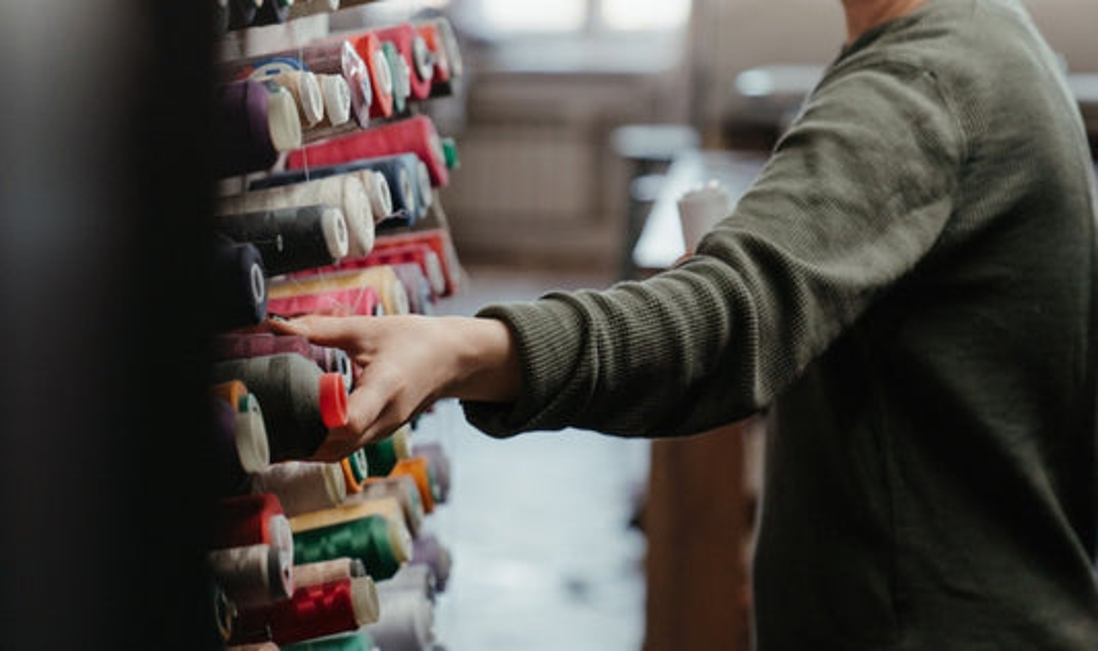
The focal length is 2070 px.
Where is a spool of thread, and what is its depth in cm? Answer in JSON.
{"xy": [382, 147], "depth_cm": 206.9}
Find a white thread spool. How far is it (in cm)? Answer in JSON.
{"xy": [312, 196], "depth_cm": 182.3}
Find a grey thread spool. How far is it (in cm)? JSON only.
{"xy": [291, 400], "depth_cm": 162.6}
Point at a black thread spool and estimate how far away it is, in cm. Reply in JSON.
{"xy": [382, 165], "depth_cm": 197.3}
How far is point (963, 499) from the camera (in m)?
2.088
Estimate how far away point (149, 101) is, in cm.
112.3
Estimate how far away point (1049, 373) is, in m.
2.079
